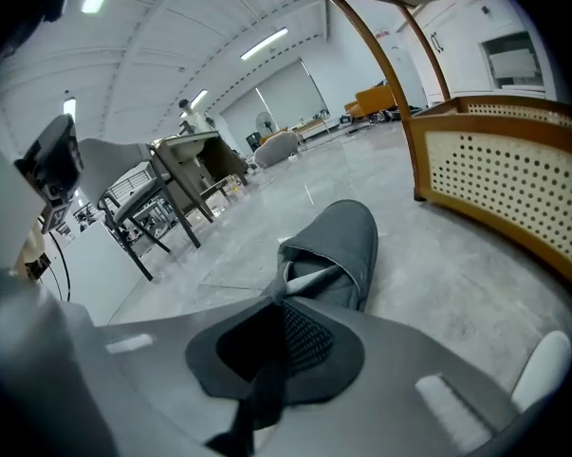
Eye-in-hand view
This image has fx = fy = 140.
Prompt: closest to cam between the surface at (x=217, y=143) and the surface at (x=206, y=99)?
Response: The surface at (x=217, y=143).

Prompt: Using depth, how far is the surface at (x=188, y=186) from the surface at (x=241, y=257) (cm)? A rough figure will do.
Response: 98 centimeters.

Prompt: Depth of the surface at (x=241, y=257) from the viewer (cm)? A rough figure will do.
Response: 40 centimeters.

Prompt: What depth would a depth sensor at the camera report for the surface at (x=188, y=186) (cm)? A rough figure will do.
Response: 99 centimeters.

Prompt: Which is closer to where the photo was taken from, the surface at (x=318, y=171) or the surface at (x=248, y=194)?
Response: The surface at (x=318, y=171).

